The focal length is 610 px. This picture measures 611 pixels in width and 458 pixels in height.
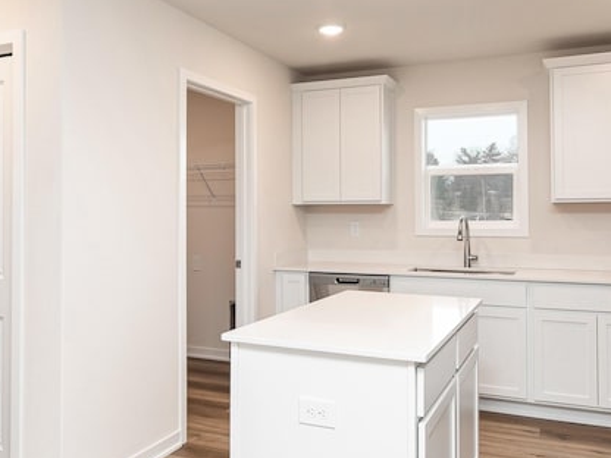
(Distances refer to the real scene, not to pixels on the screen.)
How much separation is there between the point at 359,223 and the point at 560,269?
1.56 metres

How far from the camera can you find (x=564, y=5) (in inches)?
136

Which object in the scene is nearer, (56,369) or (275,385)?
(275,385)

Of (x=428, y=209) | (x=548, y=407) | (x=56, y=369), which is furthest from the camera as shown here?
(x=428, y=209)

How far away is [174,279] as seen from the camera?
334cm

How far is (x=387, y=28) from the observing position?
388 cm

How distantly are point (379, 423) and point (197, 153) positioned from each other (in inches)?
162

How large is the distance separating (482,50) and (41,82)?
301 centimetres

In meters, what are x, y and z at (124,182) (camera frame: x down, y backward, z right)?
(-0.23, -2.97, -0.89)

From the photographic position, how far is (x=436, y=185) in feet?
15.7

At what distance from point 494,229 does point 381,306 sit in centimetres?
220

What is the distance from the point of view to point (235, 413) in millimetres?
2002

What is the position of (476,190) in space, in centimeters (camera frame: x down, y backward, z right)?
(-29, -466, 129)

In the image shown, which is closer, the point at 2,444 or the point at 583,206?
the point at 2,444

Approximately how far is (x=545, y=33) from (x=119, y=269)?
3010mm

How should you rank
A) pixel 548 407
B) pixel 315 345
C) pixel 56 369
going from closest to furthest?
pixel 315 345 → pixel 56 369 → pixel 548 407

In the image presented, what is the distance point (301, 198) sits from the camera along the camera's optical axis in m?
4.84

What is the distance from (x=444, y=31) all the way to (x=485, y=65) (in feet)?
2.59

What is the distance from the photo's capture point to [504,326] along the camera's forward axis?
392 cm

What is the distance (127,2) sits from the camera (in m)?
3.02

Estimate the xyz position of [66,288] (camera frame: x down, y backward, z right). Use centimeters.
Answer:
(26, -260, -104)

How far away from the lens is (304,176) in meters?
4.81
